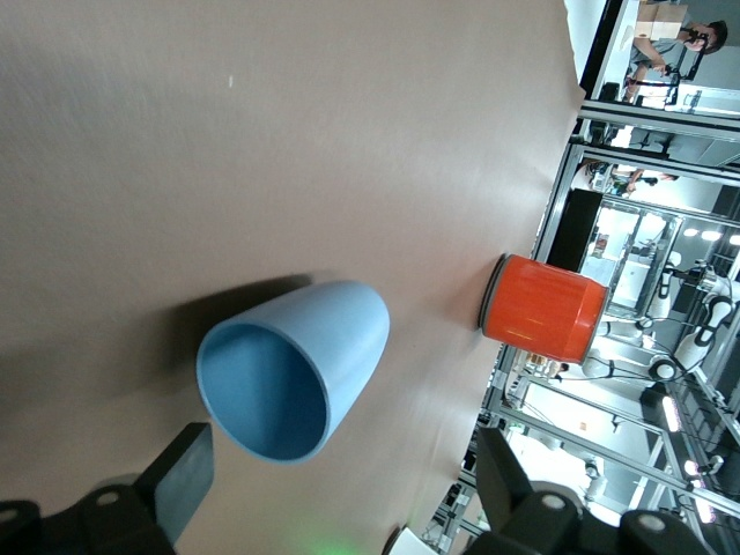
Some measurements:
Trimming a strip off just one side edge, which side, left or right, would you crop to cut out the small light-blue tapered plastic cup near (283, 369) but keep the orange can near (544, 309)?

left

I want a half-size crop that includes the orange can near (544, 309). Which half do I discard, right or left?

left

